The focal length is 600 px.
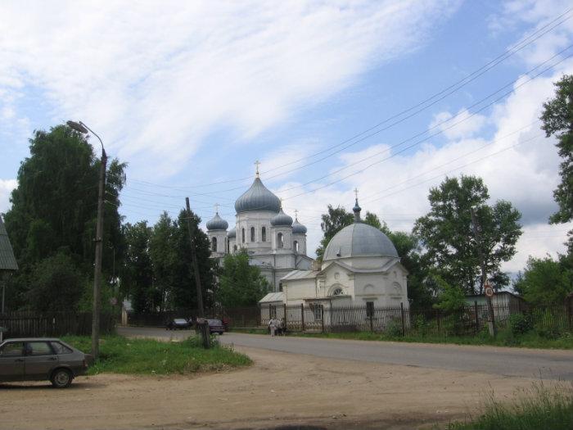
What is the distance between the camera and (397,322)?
34344 mm

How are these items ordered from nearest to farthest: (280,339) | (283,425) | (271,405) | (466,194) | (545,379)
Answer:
(283,425) < (271,405) < (545,379) < (280,339) < (466,194)

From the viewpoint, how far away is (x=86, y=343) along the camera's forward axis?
79.7 ft

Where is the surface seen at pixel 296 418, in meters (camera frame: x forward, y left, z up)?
(9.76, -0.17, -3.30)

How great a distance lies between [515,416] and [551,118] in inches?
1186

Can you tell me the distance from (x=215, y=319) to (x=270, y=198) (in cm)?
3666

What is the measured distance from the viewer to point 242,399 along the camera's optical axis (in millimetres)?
12328

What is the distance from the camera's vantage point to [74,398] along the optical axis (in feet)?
41.5

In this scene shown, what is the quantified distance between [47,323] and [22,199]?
16741 mm

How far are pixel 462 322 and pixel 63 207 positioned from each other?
26.7 meters

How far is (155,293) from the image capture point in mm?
62250

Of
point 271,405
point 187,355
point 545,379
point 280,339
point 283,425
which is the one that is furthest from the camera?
point 280,339

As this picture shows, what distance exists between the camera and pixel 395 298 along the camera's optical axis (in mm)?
49469

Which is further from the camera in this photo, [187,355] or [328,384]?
[187,355]

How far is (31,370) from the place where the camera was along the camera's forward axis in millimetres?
14328

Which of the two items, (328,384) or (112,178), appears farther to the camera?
(112,178)

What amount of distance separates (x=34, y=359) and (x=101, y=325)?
59.0 ft

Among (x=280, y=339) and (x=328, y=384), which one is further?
(x=280, y=339)

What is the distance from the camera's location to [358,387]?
13.9 meters

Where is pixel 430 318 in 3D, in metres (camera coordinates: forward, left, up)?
(31.91, -7.65, -5.49)

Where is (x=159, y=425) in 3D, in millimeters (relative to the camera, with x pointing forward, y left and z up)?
(9359, 1987, -3284)

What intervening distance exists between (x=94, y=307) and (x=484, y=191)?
45833mm

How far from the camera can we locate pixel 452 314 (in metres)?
30.4
